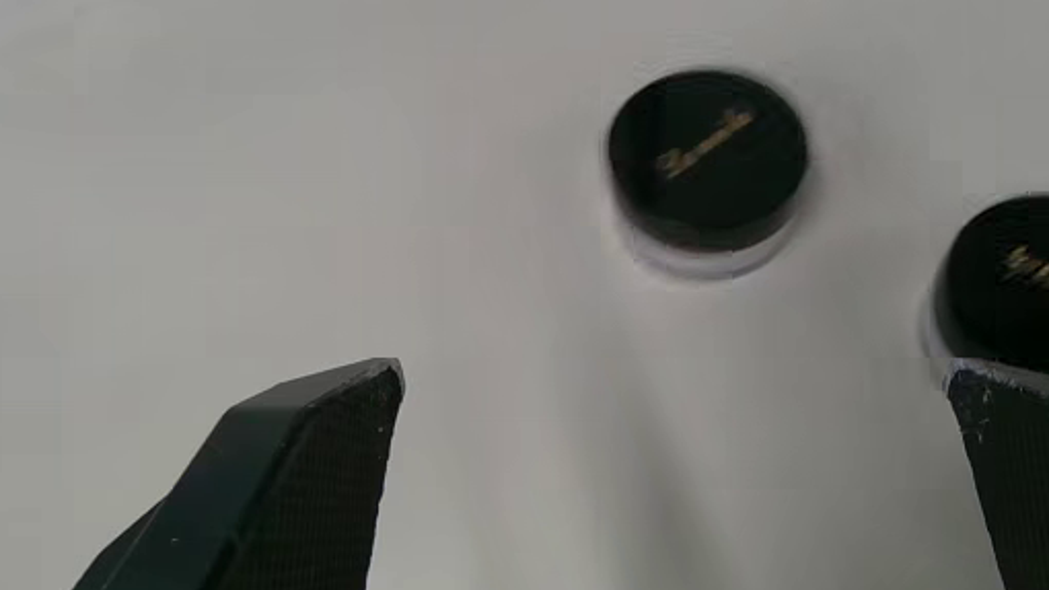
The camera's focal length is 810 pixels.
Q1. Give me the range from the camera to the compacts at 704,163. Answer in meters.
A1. 0.203 meters.

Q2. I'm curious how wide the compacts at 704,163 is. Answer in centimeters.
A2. 4.9 centimeters.

